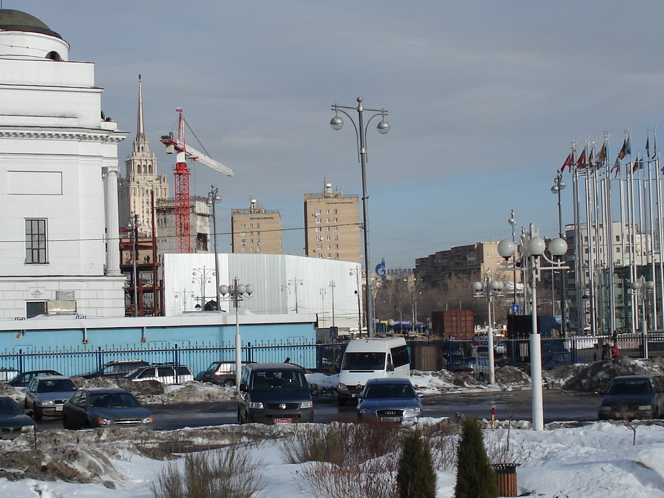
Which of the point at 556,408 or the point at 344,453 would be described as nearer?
the point at 344,453

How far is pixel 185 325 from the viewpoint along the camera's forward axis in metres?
50.1

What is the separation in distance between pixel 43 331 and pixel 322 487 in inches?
1459

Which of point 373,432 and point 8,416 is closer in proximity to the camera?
point 373,432

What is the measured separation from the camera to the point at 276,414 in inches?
1022

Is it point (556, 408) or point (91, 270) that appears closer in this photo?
point (556, 408)

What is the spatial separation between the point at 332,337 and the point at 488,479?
55512mm

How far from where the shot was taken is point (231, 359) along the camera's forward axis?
50.2m

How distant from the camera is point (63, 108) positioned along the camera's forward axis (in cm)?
6369

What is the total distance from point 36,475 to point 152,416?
475 inches

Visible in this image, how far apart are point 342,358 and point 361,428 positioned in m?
18.5

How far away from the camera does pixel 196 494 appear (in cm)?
1121

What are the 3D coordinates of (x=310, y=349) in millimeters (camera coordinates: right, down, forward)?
(-1148, 5326, 50374)

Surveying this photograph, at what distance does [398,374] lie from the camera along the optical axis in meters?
34.1

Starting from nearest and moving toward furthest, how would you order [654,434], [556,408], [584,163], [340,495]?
[340,495]
[654,434]
[556,408]
[584,163]

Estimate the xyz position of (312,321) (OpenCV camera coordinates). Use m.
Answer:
(-1.04, 3.98, 52.17)

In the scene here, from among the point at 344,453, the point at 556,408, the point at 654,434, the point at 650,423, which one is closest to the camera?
the point at 344,453

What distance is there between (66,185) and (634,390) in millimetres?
44758

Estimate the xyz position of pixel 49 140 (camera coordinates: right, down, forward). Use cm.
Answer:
(-1846, -706, 6245)

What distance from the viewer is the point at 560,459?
15900 mm

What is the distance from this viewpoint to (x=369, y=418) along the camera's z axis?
68.3 feet

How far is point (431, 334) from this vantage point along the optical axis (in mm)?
71439

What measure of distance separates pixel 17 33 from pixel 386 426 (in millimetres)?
56237
